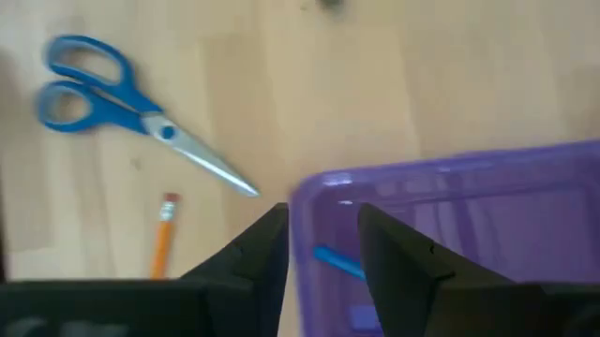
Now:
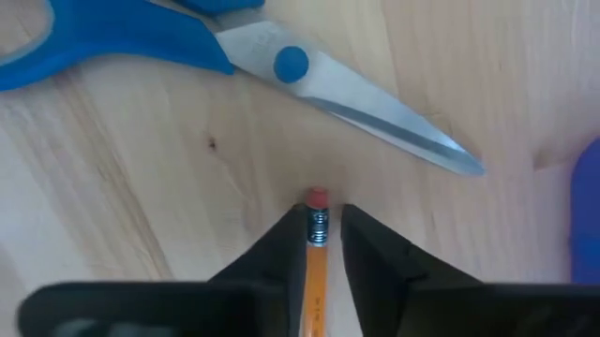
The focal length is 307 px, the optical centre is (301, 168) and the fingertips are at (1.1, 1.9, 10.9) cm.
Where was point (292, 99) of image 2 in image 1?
[169, 147]
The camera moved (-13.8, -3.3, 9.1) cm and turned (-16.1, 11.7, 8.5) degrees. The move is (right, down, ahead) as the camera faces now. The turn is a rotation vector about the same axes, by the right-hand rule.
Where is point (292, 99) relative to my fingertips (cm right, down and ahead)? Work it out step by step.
Match in image 1: (169, 147)
Lens distortion: small
Without the rotation = (169, 147) rotated by (16.1, -11.7, -8.5) degrees = (67, 77)
Disparity in x = 67 - 292 = -225 px
Pixels from centre = 67 - 301 = -234 px
Depth = (focal length * move right - pixels from centre * move ahead) / disparity = (307 * (-13.8) - (-234) * 9.1) / (-225) = (-4236.6 - (-2129.4)) / (-225) = -2107.2 / (-225) = 9.4 cm
Right of the camera = (x - centre x) * depth / focal length = (292 - 301) * 9.4 / 307 = -0.3 cm
Down from the camera = (y - centre y) * depth / focal length = (99 - 168) * 9.4 / 307 = -2.1 cm
From the fingertips = (right, down, depth) - fingertips = (-0.3, -2.1, 9.4) - (1.1, 1.9, 10.9) = (-1.4, -4.0, -1.5) cm
Between the fingers? no
